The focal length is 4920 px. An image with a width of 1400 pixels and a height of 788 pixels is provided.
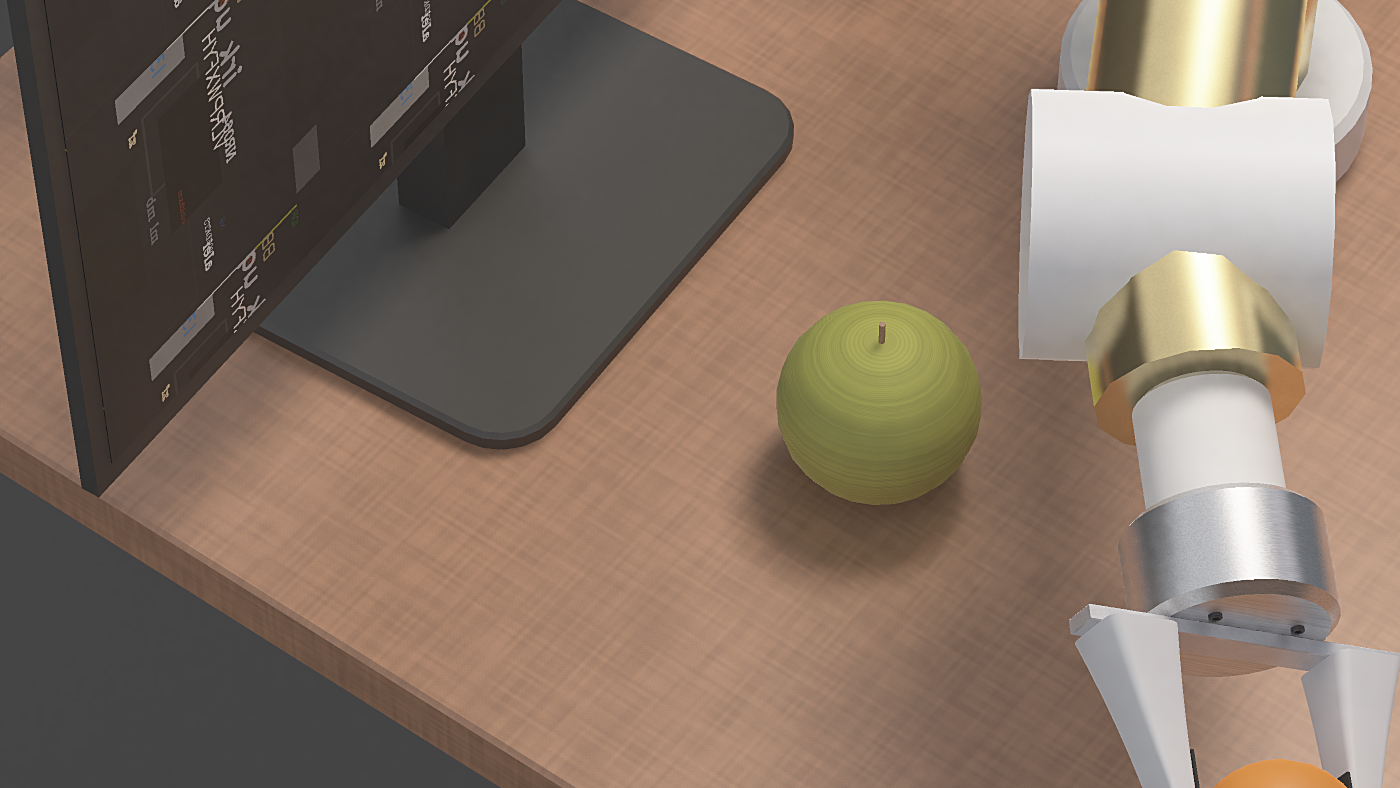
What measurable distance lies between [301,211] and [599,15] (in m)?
0.265

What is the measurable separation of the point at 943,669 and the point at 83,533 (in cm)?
131.5

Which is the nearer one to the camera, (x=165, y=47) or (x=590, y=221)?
(x=165, y=47)

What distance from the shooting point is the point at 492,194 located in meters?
2.012

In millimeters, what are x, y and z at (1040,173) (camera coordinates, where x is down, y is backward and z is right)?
(-77, -1725, 119)

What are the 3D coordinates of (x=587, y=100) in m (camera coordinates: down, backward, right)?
(-0.122, -2.046, -0.047)

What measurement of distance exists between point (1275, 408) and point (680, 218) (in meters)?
0.343

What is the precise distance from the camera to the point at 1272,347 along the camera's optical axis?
171.2 centimetres

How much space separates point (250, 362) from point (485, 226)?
0.113m

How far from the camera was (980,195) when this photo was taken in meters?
2.026

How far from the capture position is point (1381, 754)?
1.685 metres

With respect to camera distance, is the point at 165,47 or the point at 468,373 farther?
the point at 468,373

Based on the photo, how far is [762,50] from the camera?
2078mm

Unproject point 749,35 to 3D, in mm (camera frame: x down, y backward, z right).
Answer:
(-152, -2083, 21)

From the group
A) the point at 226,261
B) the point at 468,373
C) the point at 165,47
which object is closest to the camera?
the point at 165,47

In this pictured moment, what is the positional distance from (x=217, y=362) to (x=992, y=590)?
0.310 metres

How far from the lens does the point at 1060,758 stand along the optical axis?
1.845 metres

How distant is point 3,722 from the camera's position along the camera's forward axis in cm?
300.2

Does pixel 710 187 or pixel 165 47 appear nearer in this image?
pixel 165 47

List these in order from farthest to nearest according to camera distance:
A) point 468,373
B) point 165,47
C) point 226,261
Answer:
1. point 468,373
2. point 226,261
3. point 165,47

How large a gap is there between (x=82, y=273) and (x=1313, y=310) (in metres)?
0.433

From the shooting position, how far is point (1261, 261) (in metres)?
1.721

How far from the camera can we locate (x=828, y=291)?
1.992 m
